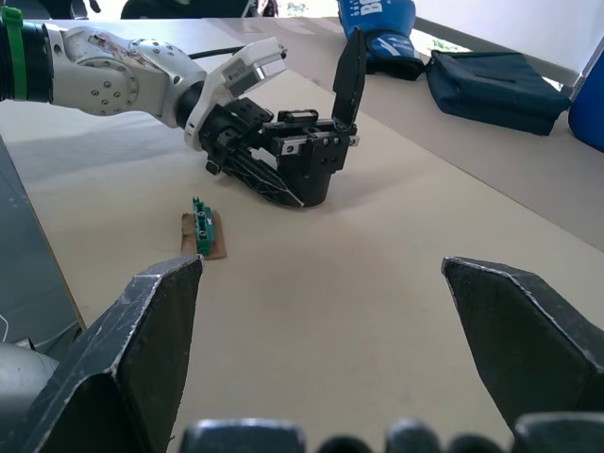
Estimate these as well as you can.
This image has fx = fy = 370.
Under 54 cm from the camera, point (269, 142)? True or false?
true
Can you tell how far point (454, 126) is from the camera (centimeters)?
51.5 cm
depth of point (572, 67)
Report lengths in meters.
0.770 m
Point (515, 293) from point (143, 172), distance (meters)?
0.307 m
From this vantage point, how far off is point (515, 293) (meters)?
0.074 m
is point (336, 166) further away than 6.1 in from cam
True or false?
true
